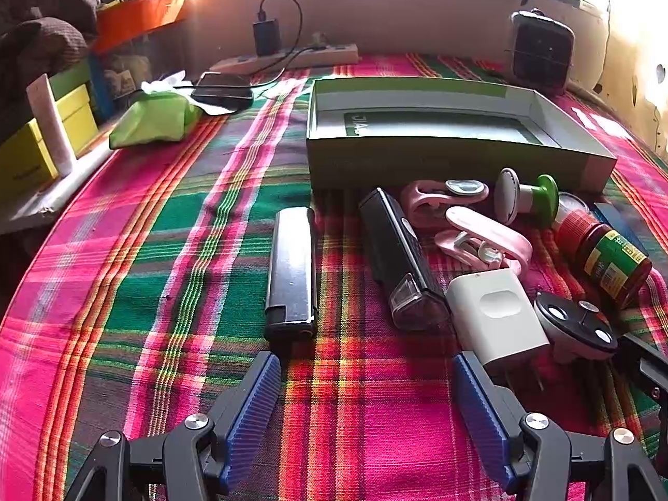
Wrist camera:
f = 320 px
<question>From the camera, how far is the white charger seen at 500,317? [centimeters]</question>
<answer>It's about 11.6 centimeters away.</answer>
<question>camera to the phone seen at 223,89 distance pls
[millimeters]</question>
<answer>Close to 306 millimeters.</answer>
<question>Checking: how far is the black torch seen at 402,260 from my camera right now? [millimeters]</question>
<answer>Its depth is about 127 millimeters.</answer>
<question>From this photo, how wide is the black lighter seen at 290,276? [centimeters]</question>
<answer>Probably around 2.2 centimeters.</answer>
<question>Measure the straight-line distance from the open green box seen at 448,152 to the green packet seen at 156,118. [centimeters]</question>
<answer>The distance is about 28.0 centimeters.</answer>
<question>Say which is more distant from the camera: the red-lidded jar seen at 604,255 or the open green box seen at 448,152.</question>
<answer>The open green box is further away.</answer>
